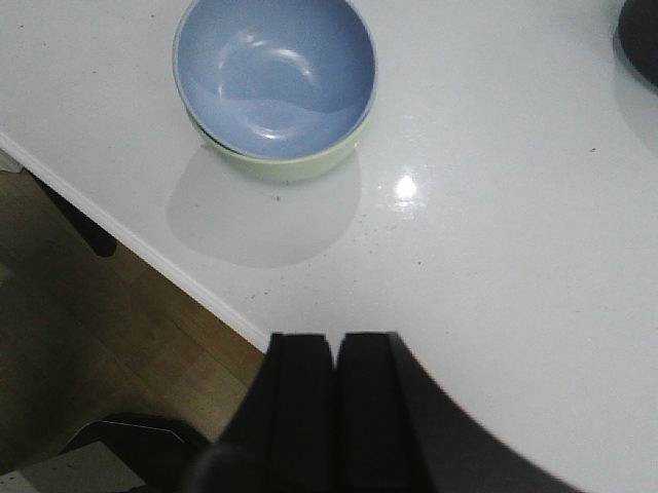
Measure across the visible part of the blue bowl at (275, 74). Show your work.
Physical size: about 13.1 cm
Opposite edges: (176, 80), (374, 80)
Size in the image = 374 - 176 = 198 px
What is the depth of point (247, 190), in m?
0.382
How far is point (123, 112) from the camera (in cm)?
41.8
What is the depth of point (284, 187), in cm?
38.3
